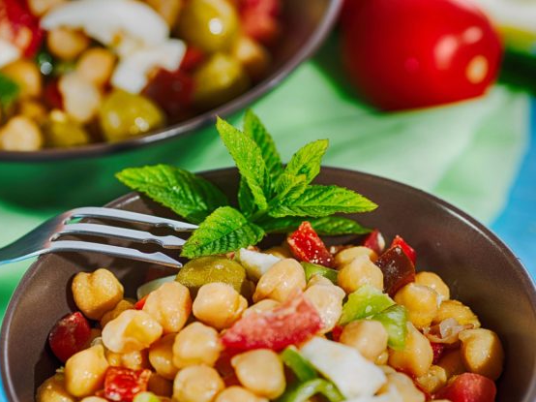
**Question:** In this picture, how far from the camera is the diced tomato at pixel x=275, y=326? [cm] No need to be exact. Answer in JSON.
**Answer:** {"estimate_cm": 27}

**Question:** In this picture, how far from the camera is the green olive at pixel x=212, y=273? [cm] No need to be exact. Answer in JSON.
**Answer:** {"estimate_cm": 29}

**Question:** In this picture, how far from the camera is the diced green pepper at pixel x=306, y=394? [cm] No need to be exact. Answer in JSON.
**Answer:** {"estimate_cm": 26}

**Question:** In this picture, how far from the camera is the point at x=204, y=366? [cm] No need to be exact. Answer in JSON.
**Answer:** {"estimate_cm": 27}

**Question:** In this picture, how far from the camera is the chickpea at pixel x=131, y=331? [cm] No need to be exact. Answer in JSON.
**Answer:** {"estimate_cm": 28}

